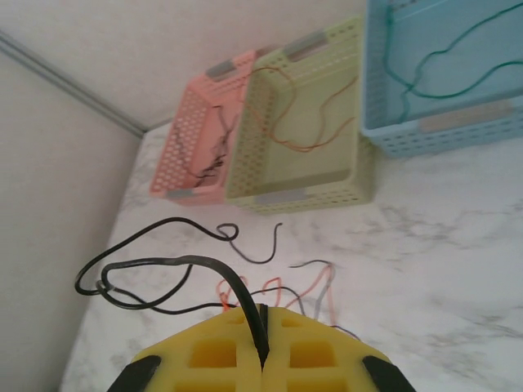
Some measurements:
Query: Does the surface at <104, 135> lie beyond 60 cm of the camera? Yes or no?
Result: yes
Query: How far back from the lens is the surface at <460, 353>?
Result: 31.1 cm
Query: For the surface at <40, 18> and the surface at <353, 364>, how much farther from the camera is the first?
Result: 60.6 cm
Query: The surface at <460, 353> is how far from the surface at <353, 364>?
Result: 32.9 cm
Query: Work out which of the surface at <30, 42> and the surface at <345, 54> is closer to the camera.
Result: the surface at <345, 54>
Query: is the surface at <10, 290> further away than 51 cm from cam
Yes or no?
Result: yes
